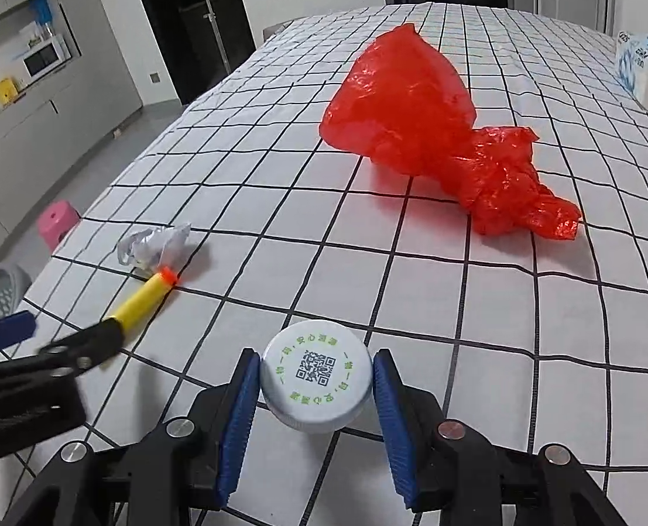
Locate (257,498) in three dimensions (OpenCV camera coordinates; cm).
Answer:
(-2.5, 9.0, 11.5)

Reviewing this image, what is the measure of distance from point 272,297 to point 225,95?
0.335 m

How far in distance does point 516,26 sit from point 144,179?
2.359 feet

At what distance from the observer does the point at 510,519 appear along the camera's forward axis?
91 mm

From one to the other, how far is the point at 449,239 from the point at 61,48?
303.2cm

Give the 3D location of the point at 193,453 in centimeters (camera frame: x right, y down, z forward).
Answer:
(-2.9, 4.2, 6.8)

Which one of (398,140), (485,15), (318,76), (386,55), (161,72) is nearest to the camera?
(386,55)

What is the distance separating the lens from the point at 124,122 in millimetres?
2587

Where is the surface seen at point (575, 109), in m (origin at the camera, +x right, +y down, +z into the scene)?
(0.251, -0.156, 0.271)

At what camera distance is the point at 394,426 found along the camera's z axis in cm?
8.3

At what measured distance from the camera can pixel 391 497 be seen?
0.356 ft

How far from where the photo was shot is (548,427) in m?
0.112

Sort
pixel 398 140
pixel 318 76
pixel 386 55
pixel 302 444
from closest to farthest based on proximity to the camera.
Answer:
pixel 302 444 < pixel 386 55 < pixel 398 140 < pixel 318 76

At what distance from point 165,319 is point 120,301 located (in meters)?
0.043

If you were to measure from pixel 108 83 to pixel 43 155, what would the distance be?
32.99 inches

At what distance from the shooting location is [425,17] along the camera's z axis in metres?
0.593

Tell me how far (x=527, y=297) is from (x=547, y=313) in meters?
0.013

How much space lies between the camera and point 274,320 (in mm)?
171

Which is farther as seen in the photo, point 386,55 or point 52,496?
point 386,55

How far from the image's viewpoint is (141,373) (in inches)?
6.33

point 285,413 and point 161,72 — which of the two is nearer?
point 285,413

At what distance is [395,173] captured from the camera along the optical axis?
9.17 inches

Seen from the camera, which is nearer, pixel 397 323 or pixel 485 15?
pixel 397 323
